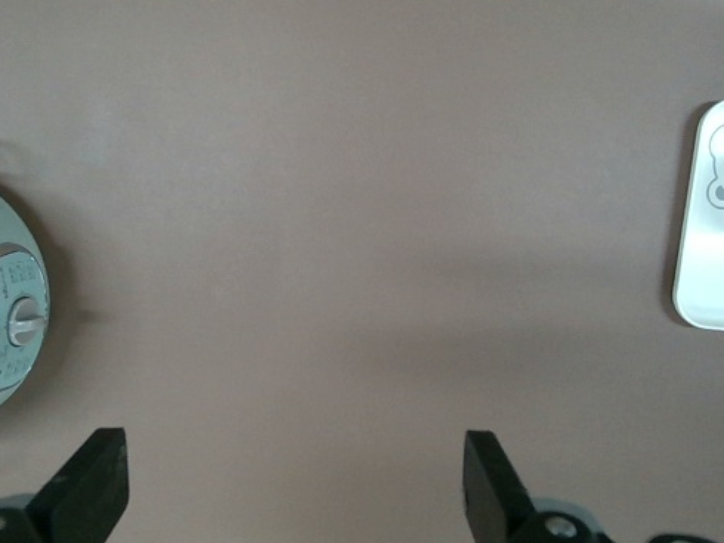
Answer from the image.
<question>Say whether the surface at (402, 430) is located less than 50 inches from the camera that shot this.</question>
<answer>Yep.</answer>
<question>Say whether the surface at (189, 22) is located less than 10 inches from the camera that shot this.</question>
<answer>Nope.</answer>
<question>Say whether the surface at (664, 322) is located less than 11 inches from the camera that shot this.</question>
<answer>Nope.</answer>
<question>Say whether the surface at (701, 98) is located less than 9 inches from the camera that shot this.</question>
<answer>Nope.</answer>
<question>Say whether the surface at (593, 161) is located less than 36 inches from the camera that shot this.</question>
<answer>Yep.</answer>
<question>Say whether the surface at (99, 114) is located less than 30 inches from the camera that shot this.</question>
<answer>Yep.</answer>
